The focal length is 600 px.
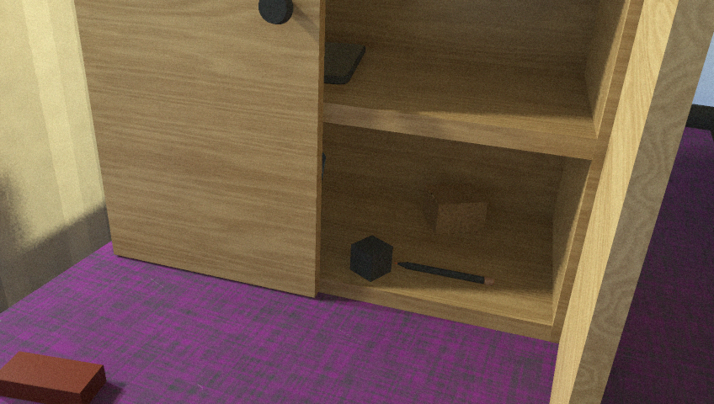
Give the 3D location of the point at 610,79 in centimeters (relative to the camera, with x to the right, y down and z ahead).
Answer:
(19.5, -9.4, 45.8)

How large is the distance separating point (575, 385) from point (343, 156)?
55.0cm

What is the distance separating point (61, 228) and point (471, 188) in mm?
757

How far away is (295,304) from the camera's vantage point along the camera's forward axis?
0.601m

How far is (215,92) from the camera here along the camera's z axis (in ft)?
1.774

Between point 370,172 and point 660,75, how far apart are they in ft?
1.930

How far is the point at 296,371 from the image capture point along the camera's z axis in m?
0.514

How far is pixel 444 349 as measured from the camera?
0.549 m

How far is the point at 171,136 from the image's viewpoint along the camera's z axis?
575 millimetres

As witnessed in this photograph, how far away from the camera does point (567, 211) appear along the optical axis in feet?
1.984

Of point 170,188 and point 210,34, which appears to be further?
point 170,188

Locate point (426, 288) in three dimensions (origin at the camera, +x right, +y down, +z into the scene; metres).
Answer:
(0.071, 0.088, 0.605)

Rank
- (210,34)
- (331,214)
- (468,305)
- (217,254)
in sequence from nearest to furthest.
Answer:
(210,34)
(468,305)
(217,254)
(331,214)

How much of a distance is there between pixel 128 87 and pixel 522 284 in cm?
43.8

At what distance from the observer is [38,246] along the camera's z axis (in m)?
1.032

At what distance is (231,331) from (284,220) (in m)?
0.115

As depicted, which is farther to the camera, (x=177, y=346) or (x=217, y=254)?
(x=217, y=254)

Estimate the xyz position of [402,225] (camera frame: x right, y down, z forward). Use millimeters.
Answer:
(55, 28, 724)

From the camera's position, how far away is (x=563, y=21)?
660mm

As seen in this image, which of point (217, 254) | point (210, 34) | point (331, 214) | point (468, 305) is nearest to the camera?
point (210, 34)

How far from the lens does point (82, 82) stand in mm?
1053

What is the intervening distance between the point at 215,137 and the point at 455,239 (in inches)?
11.92
